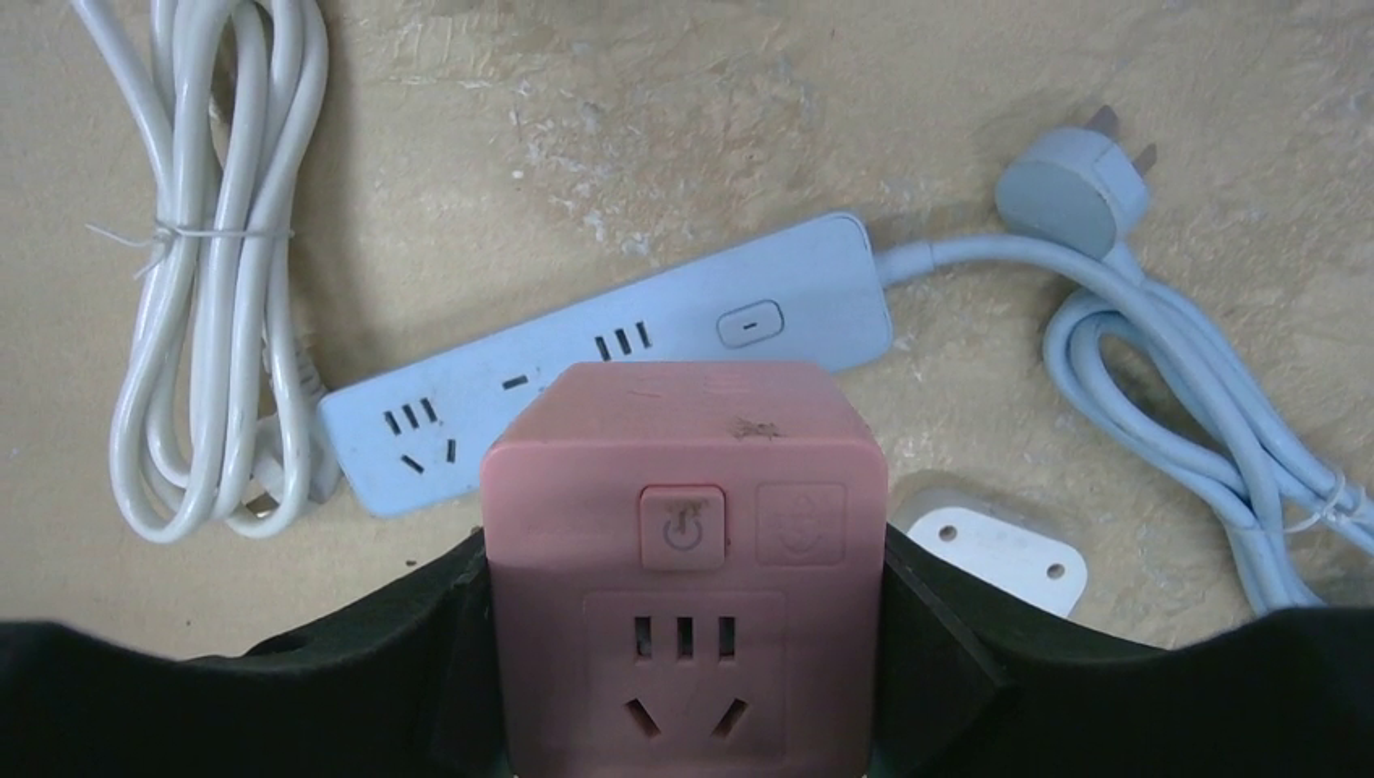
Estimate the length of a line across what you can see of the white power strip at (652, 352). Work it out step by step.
Physical size ≈ 17.1 cm
Opposite edges: (337, 458), (878, 277)
Size in the image = √((878 − 337)² + (458 − 277)²) = 570 px
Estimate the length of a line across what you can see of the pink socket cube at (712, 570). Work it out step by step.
Physical size ≈ 5.6 cm
Opposite edges: (491, 570), (880, 570)
Size in the image = 880 − 491 = 389 px
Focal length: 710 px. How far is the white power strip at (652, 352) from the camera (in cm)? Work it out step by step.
Depth = focal length × physical size / size in the image = 710 × 17.1 / 570 = 21.3 cm
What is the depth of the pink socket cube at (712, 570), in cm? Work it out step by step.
Depth = focal length × physical size / size in the image = 710 × 5.6 / 389 = 10.2 cm
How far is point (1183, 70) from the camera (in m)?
0.20
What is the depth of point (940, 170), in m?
0.21
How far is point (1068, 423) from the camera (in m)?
0.23
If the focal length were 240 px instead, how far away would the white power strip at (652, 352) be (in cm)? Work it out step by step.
Depth = focal length × physical size / size in the image = 240 × 17.1 / 570 = 7.2 cm
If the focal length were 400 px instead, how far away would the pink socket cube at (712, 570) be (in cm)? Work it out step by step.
Depth = focal length × physical size / size in the image = 400 × 5.6 / 389 = 5.8 cm
